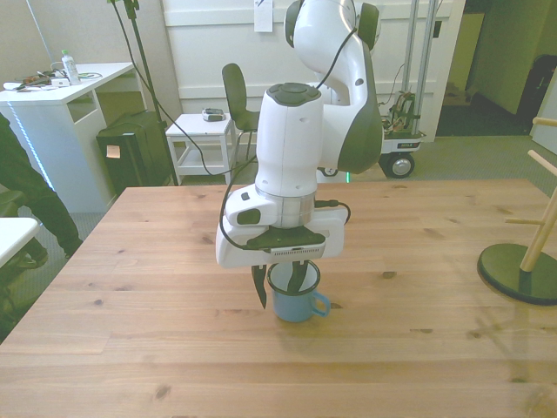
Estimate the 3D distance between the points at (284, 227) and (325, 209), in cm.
7.6
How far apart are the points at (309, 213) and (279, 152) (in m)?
0.10
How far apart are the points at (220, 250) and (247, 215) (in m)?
0.07
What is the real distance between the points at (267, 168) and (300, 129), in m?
0.07
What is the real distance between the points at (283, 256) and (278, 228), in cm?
5.9
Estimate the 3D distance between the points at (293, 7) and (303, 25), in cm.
18.1
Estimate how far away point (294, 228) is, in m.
0.49
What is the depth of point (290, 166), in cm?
43.1
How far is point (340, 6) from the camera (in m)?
0.60
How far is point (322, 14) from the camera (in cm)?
58.9
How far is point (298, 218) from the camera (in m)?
0.47
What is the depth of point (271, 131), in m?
0.42
